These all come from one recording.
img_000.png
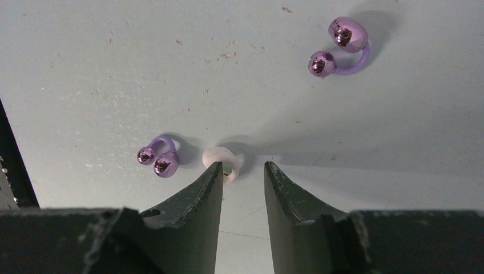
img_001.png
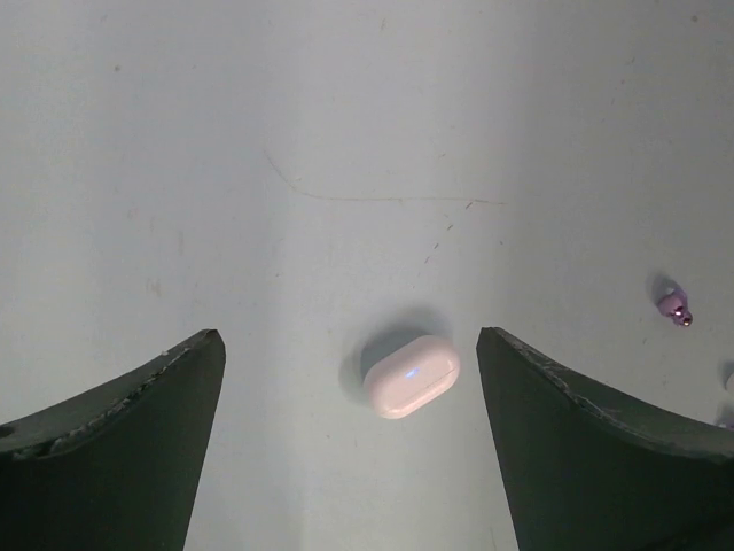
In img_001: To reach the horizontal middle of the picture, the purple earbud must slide left.
